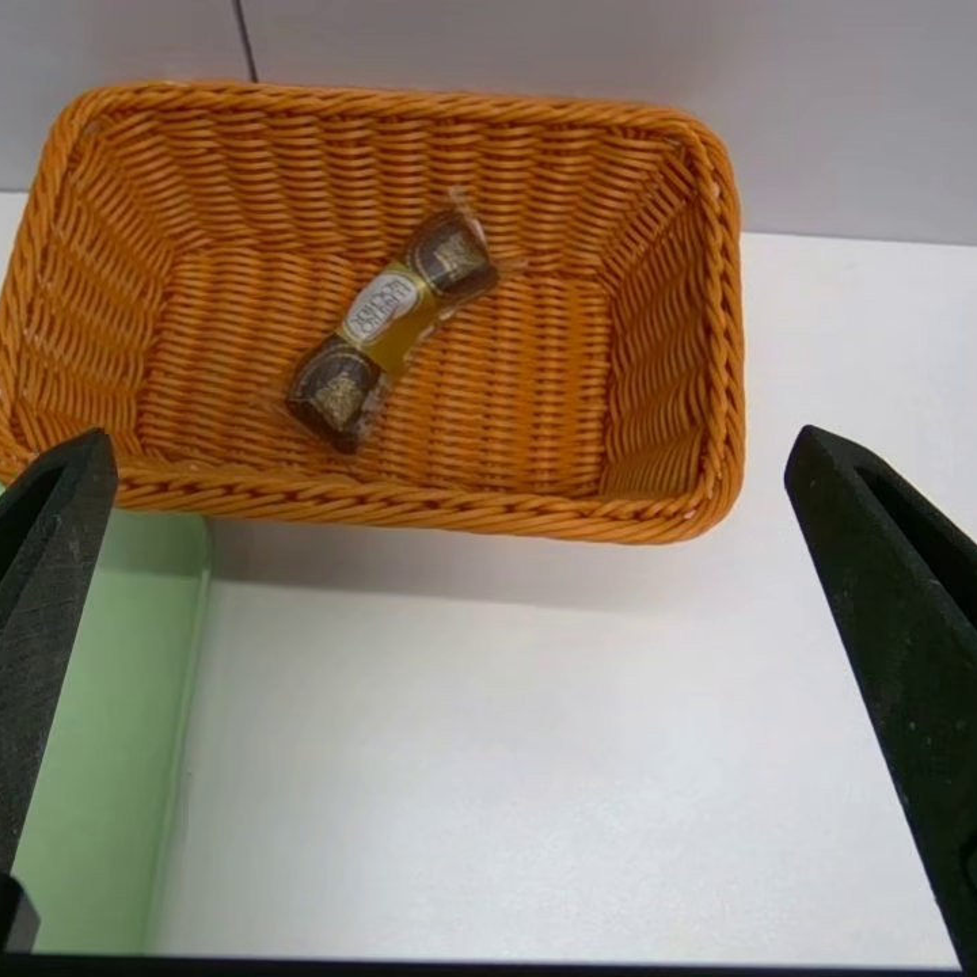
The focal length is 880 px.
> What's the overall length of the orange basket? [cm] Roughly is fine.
Somewhere around 29 centimetres.
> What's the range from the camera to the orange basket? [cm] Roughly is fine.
I'd estimate 43 centimetres.
